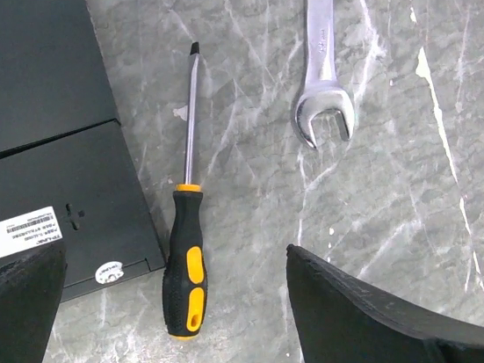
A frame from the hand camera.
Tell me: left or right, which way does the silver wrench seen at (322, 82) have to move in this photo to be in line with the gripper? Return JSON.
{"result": "left"}
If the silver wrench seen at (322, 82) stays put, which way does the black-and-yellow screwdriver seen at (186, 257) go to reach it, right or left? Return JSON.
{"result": "right"}
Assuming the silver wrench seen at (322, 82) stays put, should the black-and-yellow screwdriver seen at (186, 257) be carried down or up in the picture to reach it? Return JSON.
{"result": "up"}
